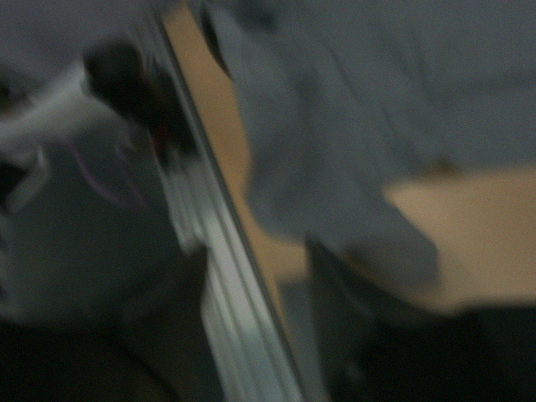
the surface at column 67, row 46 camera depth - 674 millimetres
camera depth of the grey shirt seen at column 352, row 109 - 422 millimetres
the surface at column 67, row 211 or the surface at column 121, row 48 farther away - the surface at column 67, row 211
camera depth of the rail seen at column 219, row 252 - 447 millimetres
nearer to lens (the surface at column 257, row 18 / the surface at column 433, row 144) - the surface at column 433, row 144
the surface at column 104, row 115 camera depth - 481 millimetres
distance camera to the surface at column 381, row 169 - 382 millimetres
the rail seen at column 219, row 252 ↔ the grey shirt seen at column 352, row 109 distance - 256 millimetres
